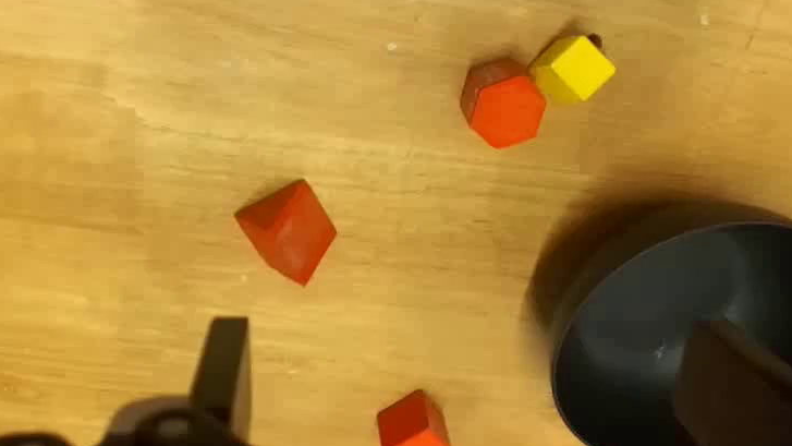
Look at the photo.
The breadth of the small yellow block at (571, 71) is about 3.3 centimeters.
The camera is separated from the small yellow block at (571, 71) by 39.6 centimeters.
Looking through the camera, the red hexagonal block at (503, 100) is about 39.2 centimeters away.
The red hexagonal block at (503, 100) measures 3.6 centimeters across.
